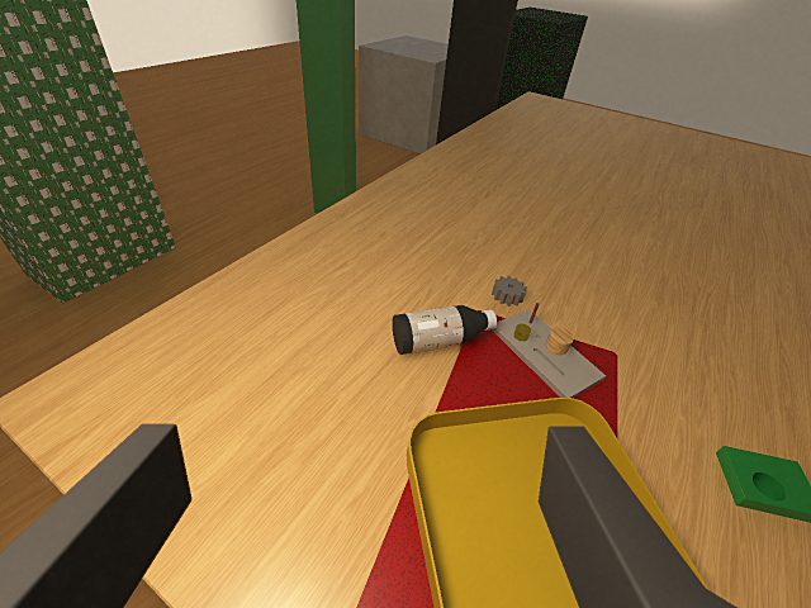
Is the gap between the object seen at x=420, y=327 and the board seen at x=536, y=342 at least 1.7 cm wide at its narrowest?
no
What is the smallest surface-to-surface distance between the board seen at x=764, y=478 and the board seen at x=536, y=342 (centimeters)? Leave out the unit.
15.2
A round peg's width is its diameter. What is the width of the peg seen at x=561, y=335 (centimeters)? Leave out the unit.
3.4
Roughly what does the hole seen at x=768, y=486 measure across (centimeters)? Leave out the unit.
3.4
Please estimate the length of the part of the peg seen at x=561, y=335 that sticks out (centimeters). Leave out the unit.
2.5
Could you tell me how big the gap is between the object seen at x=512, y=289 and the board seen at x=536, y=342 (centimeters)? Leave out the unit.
2.2
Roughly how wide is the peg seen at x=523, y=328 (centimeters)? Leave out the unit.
2.3
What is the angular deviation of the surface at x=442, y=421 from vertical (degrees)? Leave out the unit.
1
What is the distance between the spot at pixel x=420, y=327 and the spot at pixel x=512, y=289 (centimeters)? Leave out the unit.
21.5
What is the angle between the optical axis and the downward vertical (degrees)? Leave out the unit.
48
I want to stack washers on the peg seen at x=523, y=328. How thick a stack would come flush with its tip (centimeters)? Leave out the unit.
1.6
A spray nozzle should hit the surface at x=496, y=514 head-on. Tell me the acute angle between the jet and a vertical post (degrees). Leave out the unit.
0
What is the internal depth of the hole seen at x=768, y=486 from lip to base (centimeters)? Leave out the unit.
1.6
